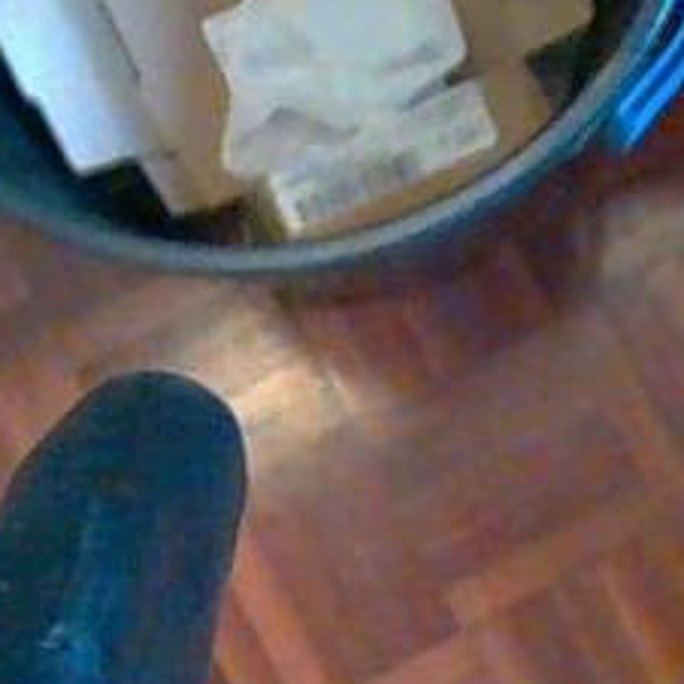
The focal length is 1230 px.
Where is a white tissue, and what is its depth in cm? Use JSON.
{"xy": [325, 52], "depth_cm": 49.3}
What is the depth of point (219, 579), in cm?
9.5
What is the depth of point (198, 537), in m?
0.086
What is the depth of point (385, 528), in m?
0.641
